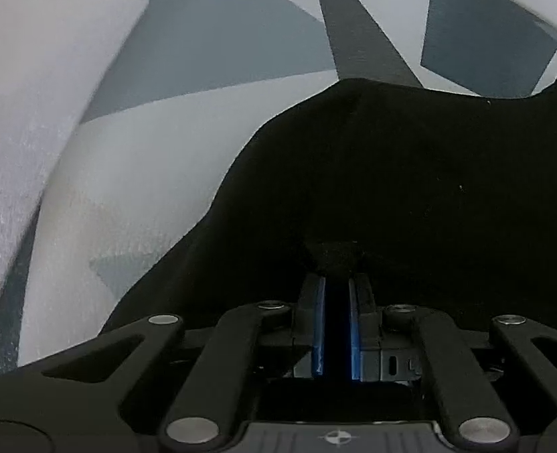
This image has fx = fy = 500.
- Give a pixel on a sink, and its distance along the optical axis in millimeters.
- I don't see a sink.
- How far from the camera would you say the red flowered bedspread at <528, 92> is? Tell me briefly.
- The camera can't see the red flowered bedspread from here.
